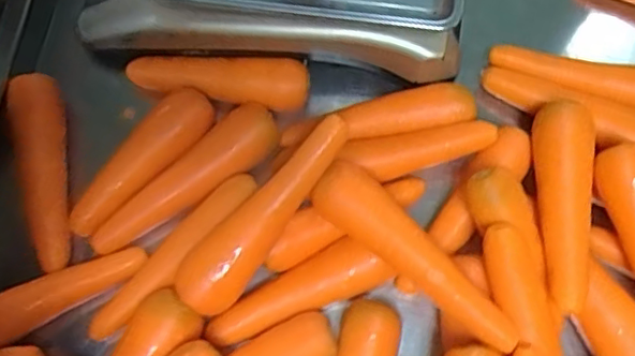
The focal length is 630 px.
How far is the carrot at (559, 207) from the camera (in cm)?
50.4
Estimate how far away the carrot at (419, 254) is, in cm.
48.4
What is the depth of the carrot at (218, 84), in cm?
56.2
